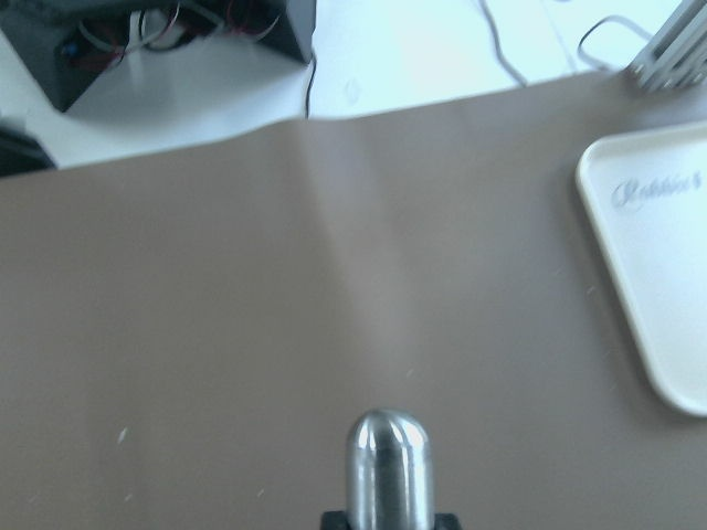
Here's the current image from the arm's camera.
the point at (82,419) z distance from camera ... 36.4 centimetres
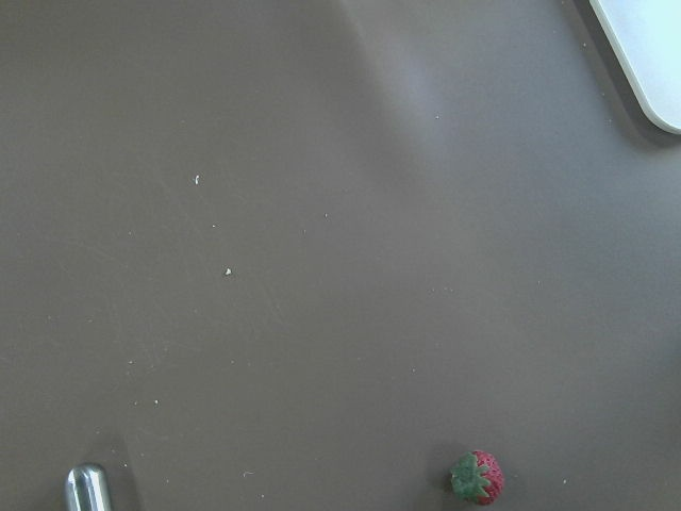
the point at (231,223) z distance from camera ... 35.4 centimetres
